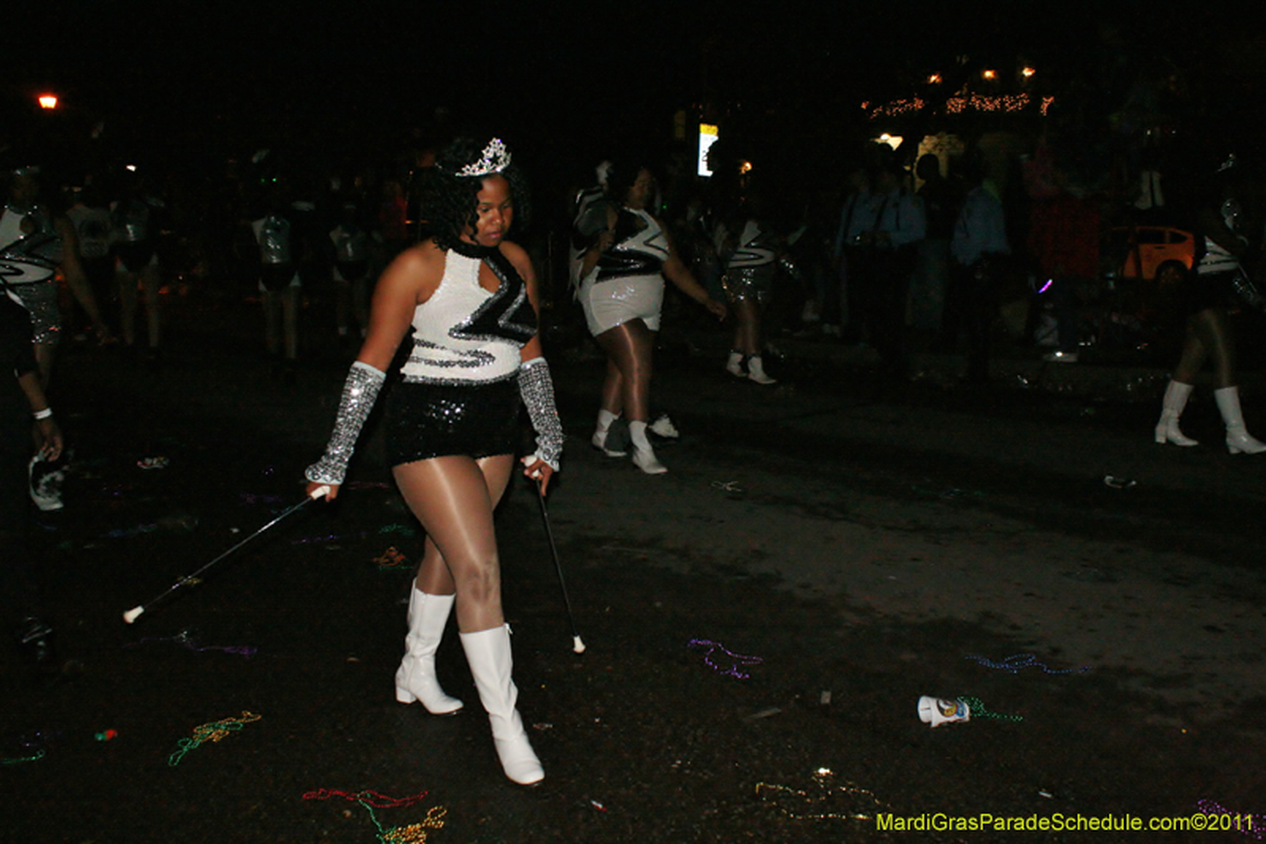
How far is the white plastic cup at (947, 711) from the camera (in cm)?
394.9
